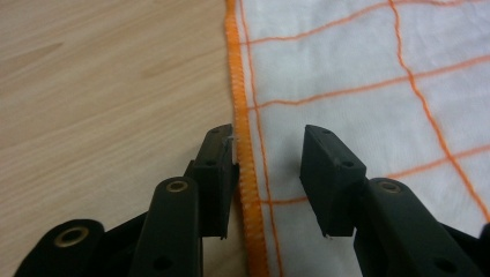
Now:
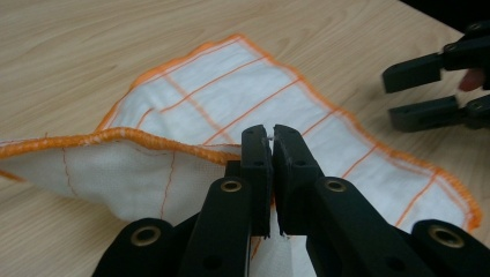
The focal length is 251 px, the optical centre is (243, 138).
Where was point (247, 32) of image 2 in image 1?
out of view
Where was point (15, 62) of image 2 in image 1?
out of view
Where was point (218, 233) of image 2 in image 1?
on the gripper
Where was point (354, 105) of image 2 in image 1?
out of view
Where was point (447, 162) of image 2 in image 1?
out of view
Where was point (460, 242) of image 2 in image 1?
on the gripper
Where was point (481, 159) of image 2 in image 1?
out of view
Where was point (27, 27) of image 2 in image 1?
out of view
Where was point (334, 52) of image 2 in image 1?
out of view
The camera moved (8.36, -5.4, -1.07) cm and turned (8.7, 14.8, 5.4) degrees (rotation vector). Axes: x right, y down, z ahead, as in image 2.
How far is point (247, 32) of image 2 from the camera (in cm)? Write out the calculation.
In image 1: out of view, so can't triangulate
Depth ≈ 27.1 cm
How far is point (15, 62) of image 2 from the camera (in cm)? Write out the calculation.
In image 1: out of view, so can't triangulate
Depth ≈ 20.7 cm
